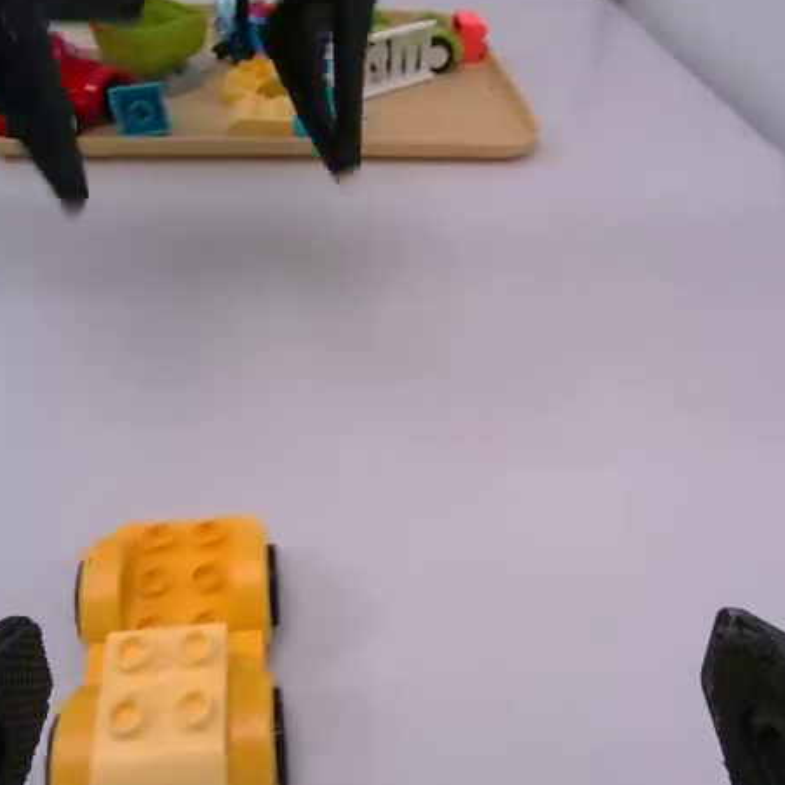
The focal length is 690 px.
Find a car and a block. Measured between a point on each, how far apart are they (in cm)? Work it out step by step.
Car: pixel (86, 79), depth: about 44.5 cm
Block: pixel (136, 105), depth: about 43.5 cm
Difference in the image plane: about 4.3 cm
Depth difference = 44.5 - 43.5 = 1.0 cm
Straight-line distance = sqrt(difference in the image plane^2 + depth difference^2) = sqrt(4.3^2 + 1.0^2) = 4.4 cm
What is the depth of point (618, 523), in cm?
26.8
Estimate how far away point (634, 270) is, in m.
0.39
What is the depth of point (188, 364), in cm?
31.4
